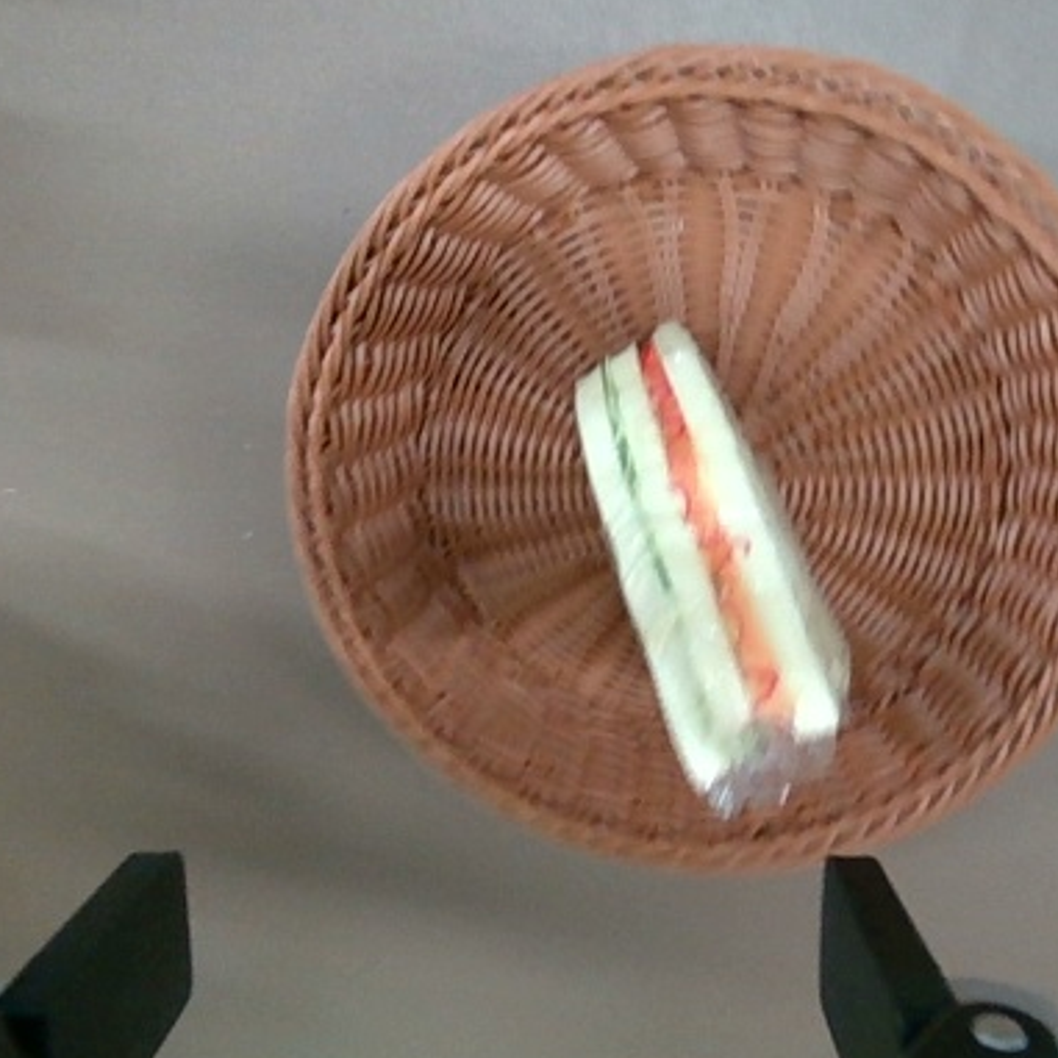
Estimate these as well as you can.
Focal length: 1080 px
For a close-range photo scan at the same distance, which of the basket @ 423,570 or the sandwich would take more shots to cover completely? the basket
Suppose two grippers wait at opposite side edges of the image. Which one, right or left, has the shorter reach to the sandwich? right
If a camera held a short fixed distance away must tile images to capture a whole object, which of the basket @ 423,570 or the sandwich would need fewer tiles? the sandwich
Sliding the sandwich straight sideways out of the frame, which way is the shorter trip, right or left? right
